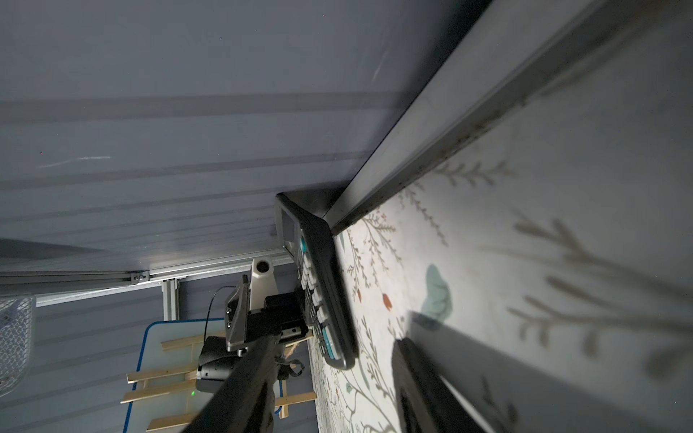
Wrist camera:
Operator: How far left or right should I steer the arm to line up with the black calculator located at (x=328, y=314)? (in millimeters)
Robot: left 6 millimeters
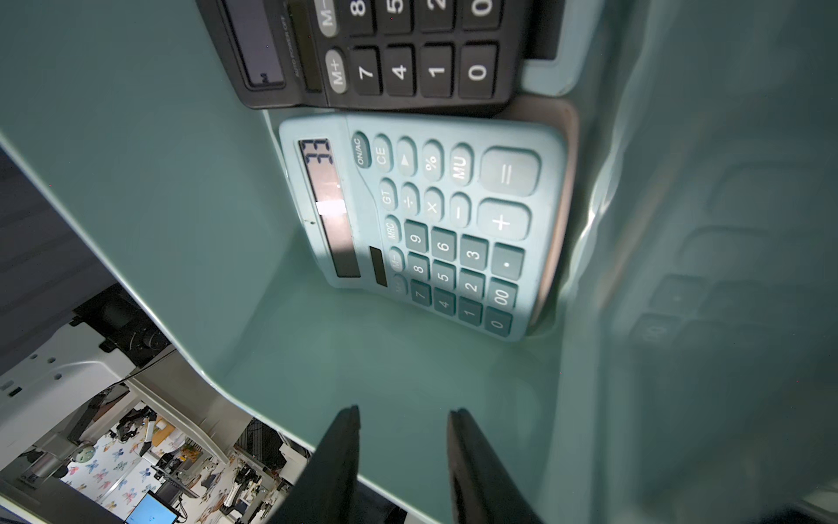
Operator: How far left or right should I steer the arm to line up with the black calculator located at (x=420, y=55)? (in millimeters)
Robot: right 4 millimeters
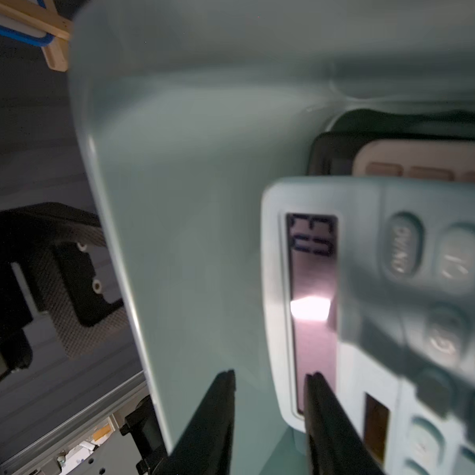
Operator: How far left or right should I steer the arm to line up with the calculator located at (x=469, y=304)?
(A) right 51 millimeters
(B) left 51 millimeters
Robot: A
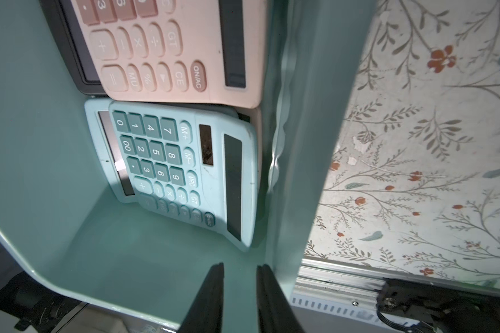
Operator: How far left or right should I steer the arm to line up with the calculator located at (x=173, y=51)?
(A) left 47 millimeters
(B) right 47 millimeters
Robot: A
